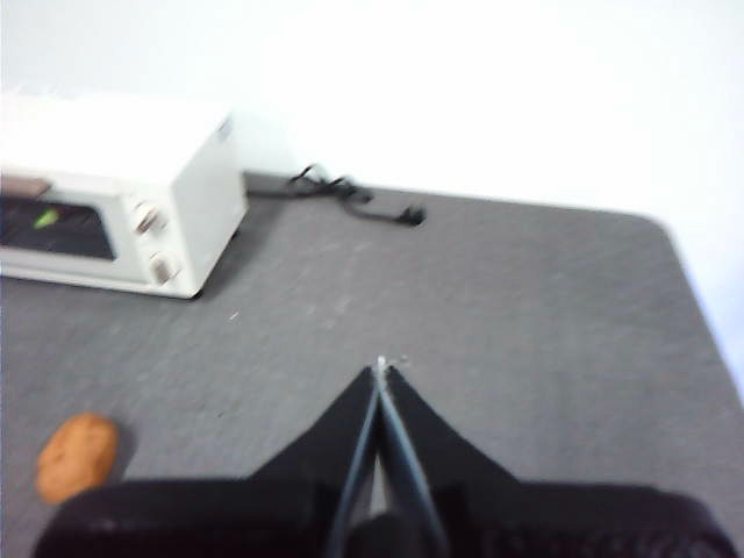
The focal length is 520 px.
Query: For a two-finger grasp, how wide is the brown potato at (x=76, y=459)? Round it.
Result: Probably around 6cm.
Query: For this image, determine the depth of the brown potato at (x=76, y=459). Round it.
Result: Close to 49cm.
